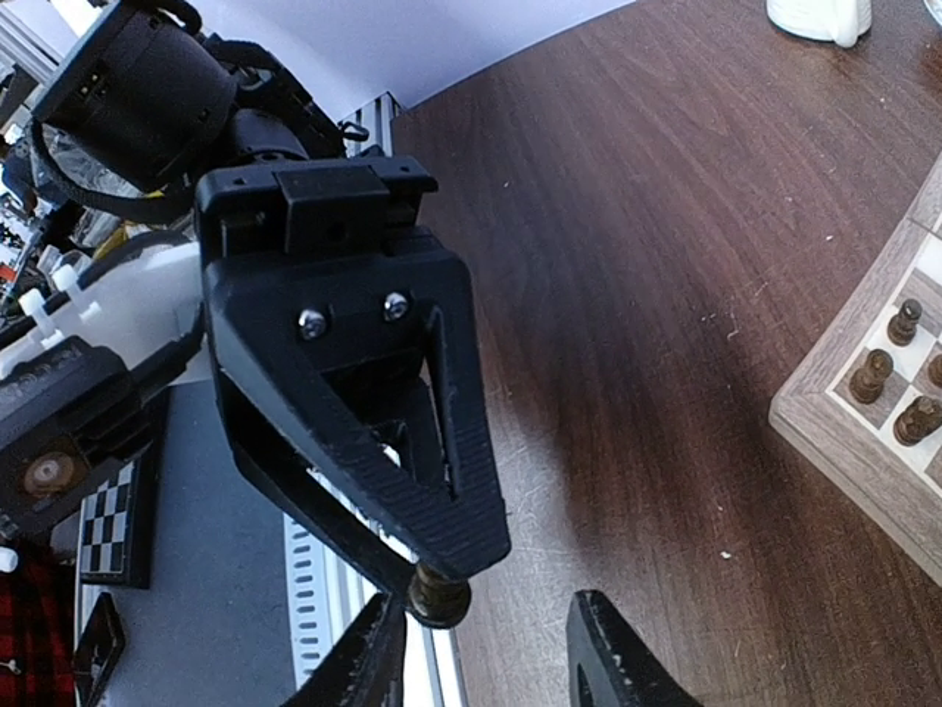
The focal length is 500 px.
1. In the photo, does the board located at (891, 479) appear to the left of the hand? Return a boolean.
false
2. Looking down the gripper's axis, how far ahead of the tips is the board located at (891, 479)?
Roughly 0.067 m ahead of the tips.
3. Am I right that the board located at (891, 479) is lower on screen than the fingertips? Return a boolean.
False.
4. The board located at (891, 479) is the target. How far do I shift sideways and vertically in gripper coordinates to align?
Move the gripper 0.183 m to the right and 0.033 m down.
